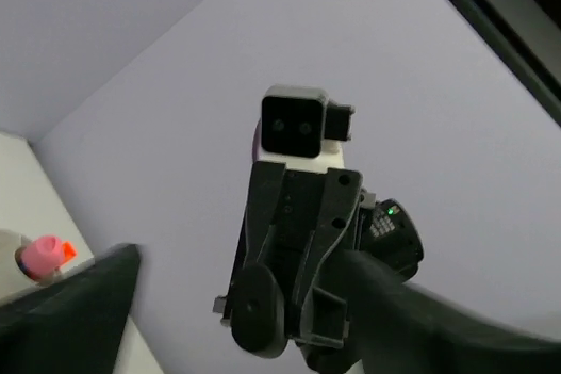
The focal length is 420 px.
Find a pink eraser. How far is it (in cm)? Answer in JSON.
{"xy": [42, 257], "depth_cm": 50.3}
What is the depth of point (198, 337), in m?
0.87
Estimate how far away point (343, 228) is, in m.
0.22
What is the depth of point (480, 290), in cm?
75.2
